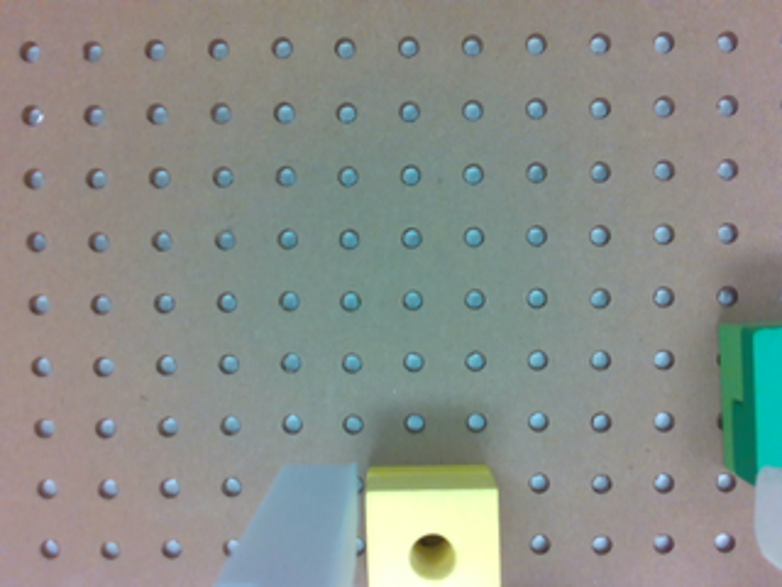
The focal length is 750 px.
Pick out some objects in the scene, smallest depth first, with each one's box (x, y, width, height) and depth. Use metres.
- yellow block with hole: [367, 465, 134, 122]; 0.278 m
- green block: [718, 323, 64, 161]; 0.279 m

